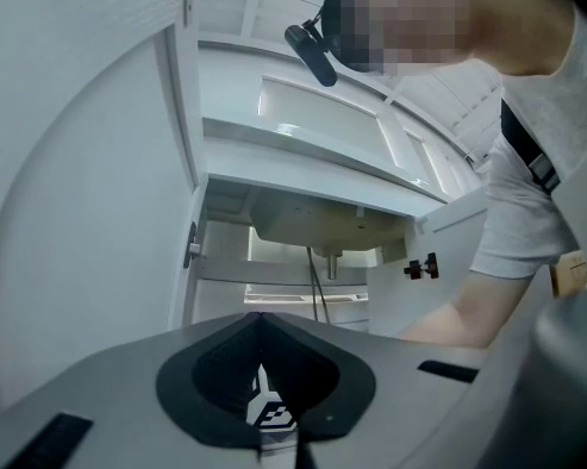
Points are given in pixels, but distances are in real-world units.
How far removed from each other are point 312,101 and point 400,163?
1.18 metres

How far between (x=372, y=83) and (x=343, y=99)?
17.24 inches

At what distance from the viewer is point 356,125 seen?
5.846 feet

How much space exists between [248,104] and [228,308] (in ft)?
4.27

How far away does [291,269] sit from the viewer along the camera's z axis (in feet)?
2.34

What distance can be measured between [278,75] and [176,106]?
6.924ft

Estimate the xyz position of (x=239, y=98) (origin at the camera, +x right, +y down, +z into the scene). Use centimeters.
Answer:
(-36.3, -100.2, 106.5)

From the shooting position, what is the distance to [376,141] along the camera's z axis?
6.010 feet

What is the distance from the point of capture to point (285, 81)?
5.130 ft

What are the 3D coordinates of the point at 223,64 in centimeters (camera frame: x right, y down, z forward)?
(-58.4, -155.7, 115.4)

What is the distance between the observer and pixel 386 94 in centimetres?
186.6

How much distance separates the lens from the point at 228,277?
0.61 m

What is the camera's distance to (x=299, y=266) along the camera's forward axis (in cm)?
72.8

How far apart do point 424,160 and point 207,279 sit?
9.805 ft

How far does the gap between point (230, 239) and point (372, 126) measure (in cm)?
218.5

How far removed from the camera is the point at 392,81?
1806 mm

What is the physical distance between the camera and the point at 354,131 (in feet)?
5.62

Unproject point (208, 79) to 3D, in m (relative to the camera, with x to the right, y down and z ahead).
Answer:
(-0.631, -1.246, 1.031)
